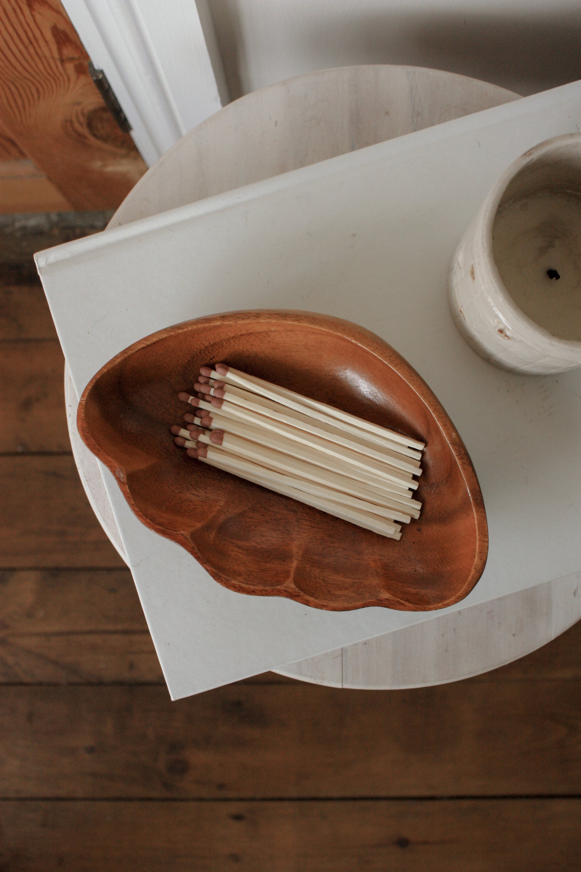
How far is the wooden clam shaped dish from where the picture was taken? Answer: around 32.4 centimetres
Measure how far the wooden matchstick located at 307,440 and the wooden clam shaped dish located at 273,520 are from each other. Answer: around 4.3 centimetres
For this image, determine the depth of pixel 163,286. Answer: around 34.3 centimetres
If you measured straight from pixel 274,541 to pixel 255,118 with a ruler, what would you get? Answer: around 24.1 centimetres
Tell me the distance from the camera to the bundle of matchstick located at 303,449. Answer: around 31.0 centimetres
